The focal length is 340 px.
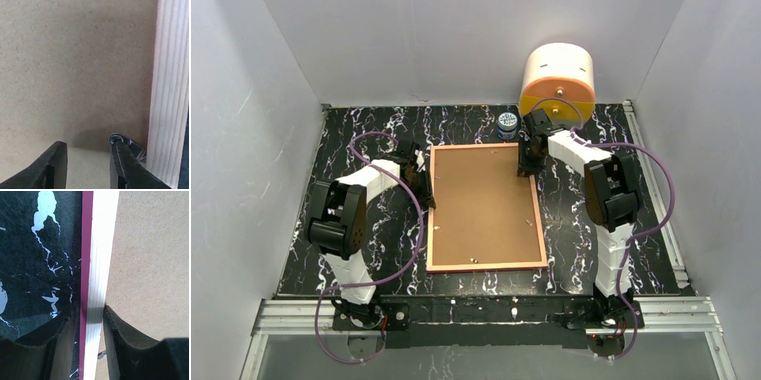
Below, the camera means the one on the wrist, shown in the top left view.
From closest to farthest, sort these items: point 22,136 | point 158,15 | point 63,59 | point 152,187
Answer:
1. point 152,187
2. point 158,15
3. point 63,59
4. point 22,136

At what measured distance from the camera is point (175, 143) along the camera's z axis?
0.480 ft

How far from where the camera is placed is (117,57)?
139 millimetres

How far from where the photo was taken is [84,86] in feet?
0.485

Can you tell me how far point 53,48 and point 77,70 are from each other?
0.045ft

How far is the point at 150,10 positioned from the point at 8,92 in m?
0.075

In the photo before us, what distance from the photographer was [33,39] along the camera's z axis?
0.143 meters

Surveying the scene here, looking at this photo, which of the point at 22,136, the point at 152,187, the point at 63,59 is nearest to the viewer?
the point at 152,187

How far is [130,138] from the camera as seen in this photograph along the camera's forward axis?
155 millimetres

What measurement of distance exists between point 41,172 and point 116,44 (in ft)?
0.201

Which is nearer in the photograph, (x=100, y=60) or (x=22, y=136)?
(x=100, y=60)

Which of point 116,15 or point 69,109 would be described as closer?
point 116,15

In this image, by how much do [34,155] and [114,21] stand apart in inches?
3.20

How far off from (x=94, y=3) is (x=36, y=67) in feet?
0.126

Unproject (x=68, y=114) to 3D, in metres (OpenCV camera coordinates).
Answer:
(-0.012, 0.009, 0.156)

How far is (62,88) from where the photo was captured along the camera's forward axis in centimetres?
15.1

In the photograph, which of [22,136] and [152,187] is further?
[22,136]

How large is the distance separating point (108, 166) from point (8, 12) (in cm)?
8.5

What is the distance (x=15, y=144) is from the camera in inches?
6.76

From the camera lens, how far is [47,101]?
0.156 metres

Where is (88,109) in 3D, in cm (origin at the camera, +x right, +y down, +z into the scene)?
(-0.2, 0.7, 15.2)

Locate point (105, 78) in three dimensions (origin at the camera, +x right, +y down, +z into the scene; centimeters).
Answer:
(0.5, -0.6, 14.4)

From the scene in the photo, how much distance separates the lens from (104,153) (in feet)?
0.534
